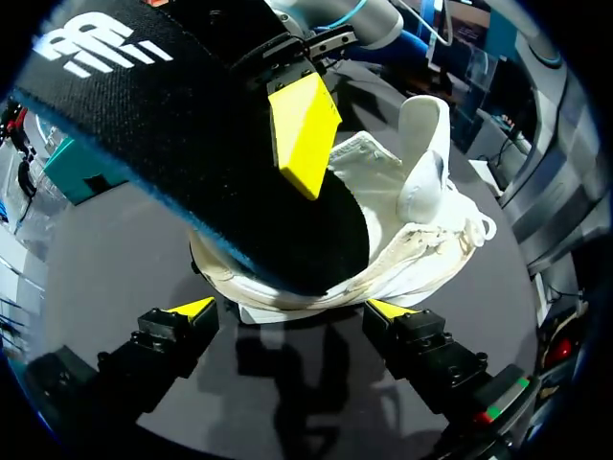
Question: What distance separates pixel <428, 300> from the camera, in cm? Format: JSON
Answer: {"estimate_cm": 17.5}

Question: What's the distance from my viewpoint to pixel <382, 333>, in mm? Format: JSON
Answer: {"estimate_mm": 86}

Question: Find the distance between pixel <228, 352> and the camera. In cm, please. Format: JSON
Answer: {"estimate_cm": 15.4}

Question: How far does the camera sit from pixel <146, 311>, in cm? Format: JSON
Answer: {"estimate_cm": 16.6}

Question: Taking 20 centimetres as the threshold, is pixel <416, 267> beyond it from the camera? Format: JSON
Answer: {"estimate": false}

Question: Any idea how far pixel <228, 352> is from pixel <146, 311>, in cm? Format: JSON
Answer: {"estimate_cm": 11.0}

